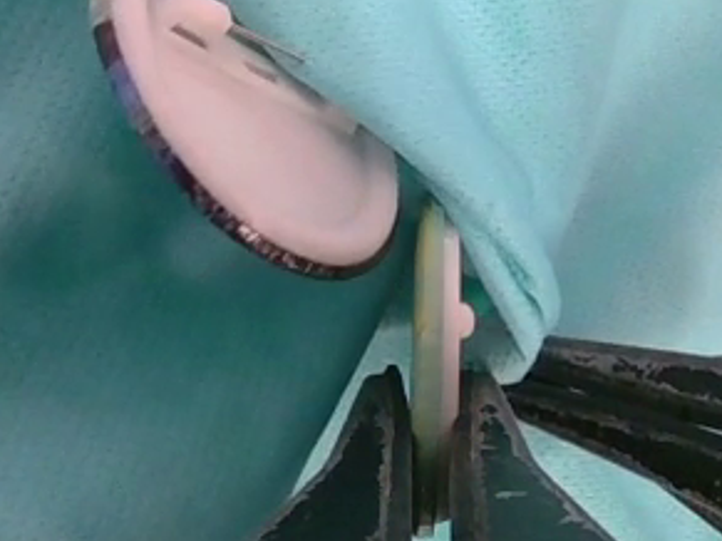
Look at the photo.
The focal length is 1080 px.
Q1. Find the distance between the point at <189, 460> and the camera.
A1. 15.2 centimeters.

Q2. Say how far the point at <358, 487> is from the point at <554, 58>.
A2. 9.3 centimeters.

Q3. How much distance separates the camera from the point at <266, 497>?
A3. 15.7 centimeters.

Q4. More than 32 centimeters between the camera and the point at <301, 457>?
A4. Nope.

